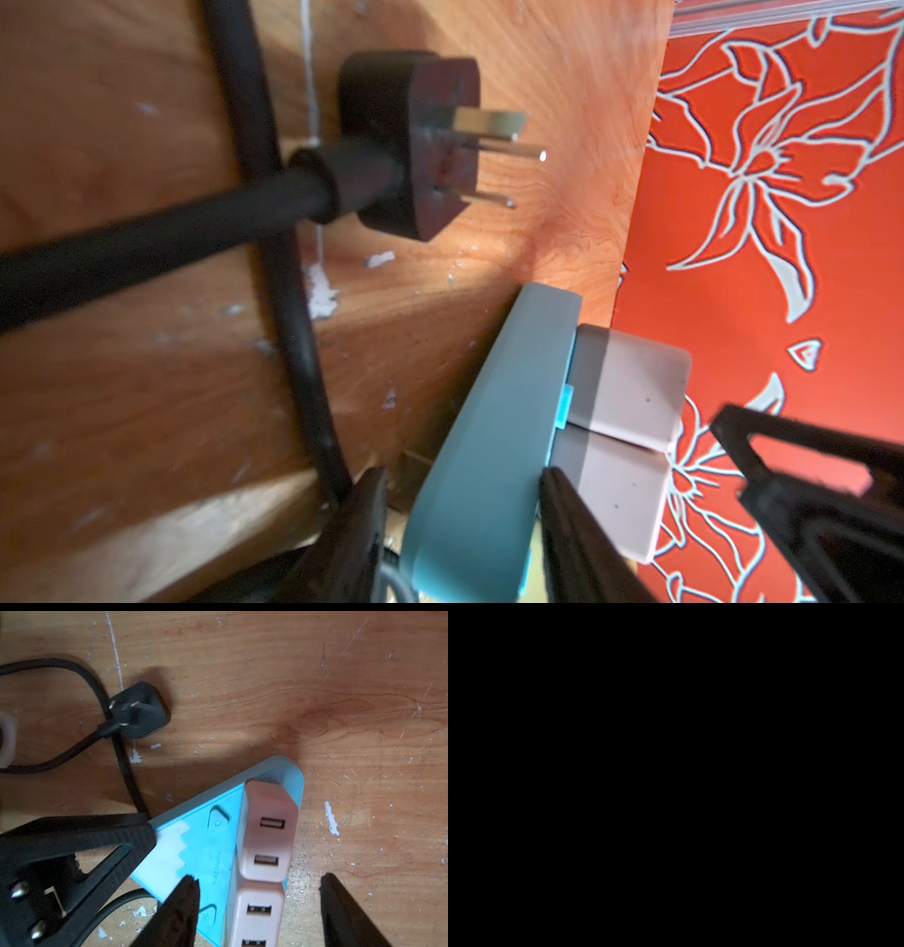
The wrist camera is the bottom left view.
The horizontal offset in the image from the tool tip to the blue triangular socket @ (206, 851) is 1.4 in left.
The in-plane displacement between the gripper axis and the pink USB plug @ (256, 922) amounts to 0.1 in left and 1.5 in down.
